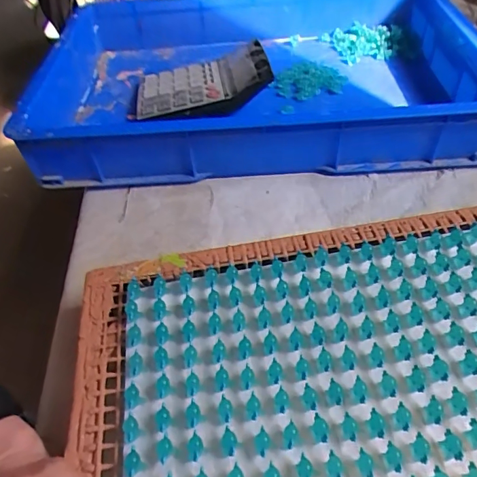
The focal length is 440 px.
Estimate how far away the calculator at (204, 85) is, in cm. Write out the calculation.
Opposite edges: (134, 114), (272, 70)
Actual span ≈ 21.8 cm
Span in pixels = √((272 - 134)² + (114 - 70)²) = 145 px
Depth = focal length · actual span / span in pixels = 440 · 21.8 / 145 = 66.2 cm
